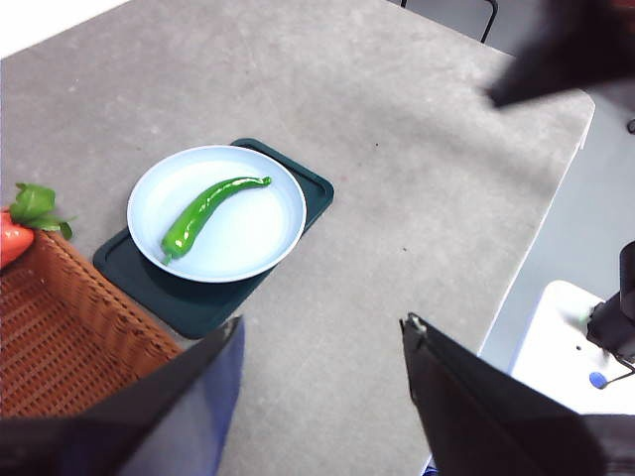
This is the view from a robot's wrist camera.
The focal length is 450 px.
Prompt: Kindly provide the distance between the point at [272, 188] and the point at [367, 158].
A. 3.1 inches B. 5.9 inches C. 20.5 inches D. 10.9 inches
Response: B. 5.9 inches

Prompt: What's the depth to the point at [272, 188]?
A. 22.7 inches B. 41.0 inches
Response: A. 22.7 inches

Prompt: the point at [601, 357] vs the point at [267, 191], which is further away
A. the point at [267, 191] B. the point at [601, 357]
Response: A. the point at [267, 191]

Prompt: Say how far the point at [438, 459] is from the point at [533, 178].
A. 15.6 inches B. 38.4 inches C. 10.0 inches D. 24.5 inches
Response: D. 24.5 inches

